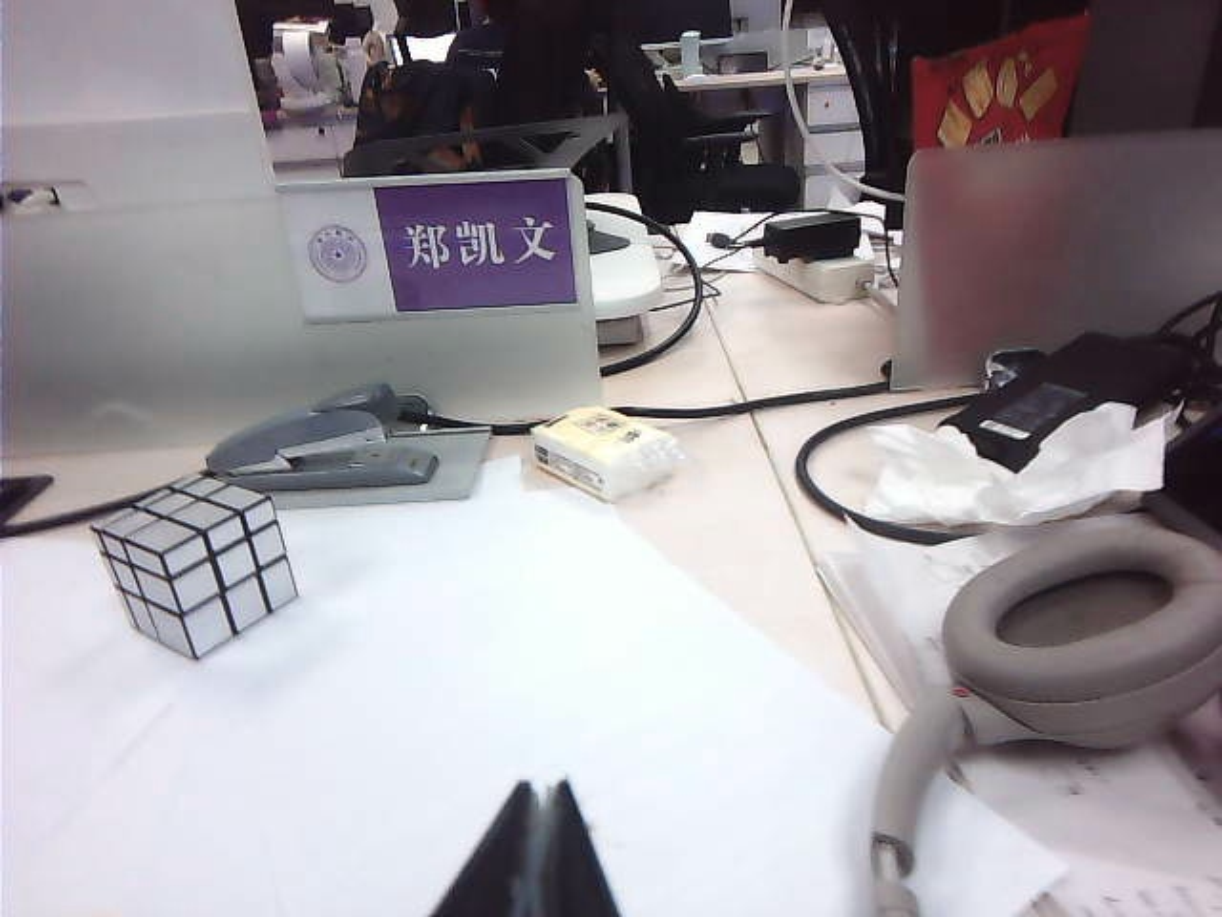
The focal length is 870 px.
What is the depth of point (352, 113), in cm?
352.1
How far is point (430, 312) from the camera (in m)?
0.579
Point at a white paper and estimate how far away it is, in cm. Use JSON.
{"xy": [489, 640], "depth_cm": 39.7}
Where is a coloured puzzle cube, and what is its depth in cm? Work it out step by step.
Location: (197, 562)
Endpoints: (125, 604), (275, 520)
Size in the image = sqrt((275 - 125)^2 + (604 - 520)^2) = 172 px
Physical size: about 7.9 cm
Distance = focal length * physical size / size in the image = 870 * 7.9 / 172 = 40.0 cm
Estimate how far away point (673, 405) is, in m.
0.624
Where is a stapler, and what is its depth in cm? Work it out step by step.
Location: (337, 444)
Endpoints: (318, 404), (323, 488)
Size in the image = sqrt((323 - 318)^2 + (488 - 404)^2) = 84 px
Physical size: about 5.2 cm
Distance = focal length * physical size / size in the image = 870 * 5.2 / 84 = 53.9 cm
